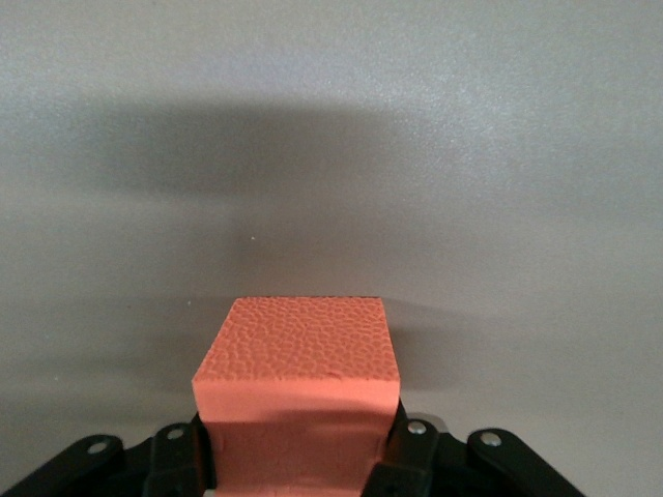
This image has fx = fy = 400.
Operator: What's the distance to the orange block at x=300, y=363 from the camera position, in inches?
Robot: 4.8 in
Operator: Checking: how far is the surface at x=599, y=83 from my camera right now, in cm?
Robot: 14.2 cm
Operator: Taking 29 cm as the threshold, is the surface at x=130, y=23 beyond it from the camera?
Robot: no
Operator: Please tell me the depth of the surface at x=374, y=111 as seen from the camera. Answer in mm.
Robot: 146 mm
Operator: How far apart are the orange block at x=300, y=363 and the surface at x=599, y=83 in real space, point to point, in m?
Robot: 0.143 m
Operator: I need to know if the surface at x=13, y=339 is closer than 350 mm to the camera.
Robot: yes
